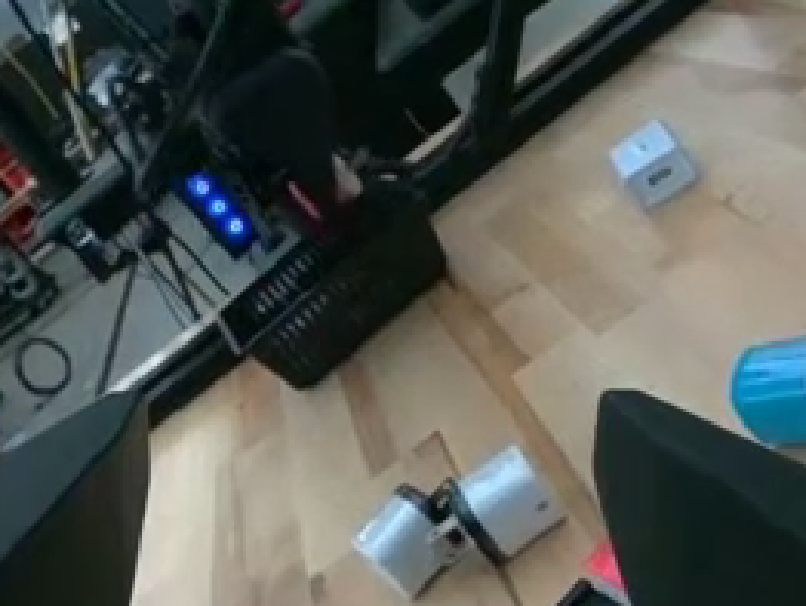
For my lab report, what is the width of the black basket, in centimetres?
7.7 centimeters
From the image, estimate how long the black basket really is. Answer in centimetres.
13.9 centimeters
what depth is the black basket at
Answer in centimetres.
61.7 centimeters
